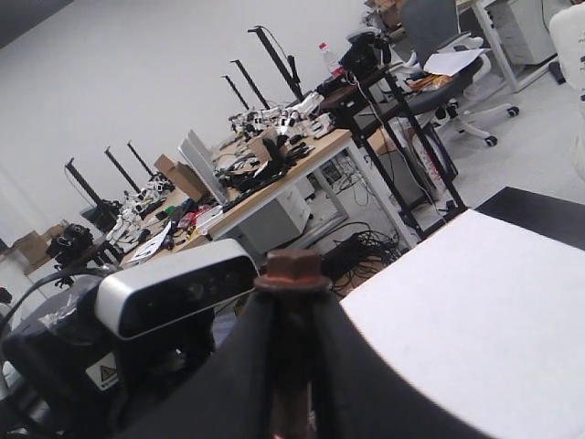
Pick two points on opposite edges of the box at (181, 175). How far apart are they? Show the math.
Physical span ≈ 28.1 cm
Edge pixels: (161, 156), (203, 196)
Apparent span = √((203 − 161)² + (196 − 156)²) = 58 px
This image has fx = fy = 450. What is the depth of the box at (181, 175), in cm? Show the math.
Depth = focal length × physical span / apparent span = 450 × 28.1 / 58 = 218.0 cm
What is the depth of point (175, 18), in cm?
465.3
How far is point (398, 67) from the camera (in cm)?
332.4
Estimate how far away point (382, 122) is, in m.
2.137
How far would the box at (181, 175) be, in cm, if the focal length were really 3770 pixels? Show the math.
Depth = focal length × physical span / apparent span = 3770 × 28.1 / 58 = 1826.5 cm
